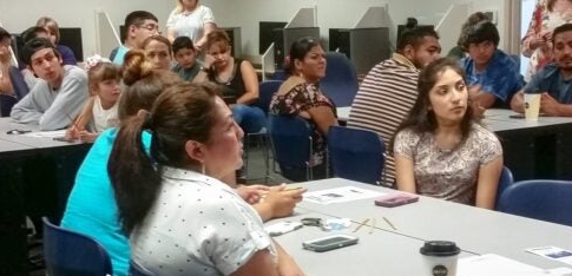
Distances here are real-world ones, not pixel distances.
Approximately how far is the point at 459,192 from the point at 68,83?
7.76 feet

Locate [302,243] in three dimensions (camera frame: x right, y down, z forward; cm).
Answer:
(4, 28, 266)

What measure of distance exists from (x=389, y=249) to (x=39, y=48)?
345 cm

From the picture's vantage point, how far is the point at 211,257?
2.19 meters

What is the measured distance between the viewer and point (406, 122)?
3.69m

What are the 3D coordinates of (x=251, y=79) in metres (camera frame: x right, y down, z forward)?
(-0.25, -0.43, 7.36)

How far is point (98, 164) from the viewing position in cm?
302

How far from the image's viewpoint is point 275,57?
1036 cm

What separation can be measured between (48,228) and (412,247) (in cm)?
98

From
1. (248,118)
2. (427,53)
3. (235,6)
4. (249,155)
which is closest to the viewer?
(427,53)

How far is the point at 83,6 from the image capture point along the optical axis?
10.5m

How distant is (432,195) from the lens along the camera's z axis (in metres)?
3.58

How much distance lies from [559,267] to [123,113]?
1.66m

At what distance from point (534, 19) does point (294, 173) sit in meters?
2.51

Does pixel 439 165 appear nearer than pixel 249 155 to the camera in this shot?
Yes

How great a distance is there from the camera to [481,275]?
229 cm

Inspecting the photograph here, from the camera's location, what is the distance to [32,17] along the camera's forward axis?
33.4 feet

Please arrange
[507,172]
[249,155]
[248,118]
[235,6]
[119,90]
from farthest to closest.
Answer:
1. [235,6]
2. [249,155]
3. [248,118]
4. [119,90]
5. [507,172]

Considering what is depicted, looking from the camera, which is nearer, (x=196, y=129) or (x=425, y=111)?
(x=196, y=129)

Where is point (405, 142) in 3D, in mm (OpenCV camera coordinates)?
(439, 15, 3637)

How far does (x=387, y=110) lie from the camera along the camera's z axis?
4821 millimetres

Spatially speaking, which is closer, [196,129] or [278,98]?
[196,129]

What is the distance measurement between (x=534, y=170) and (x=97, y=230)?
302 centimetres
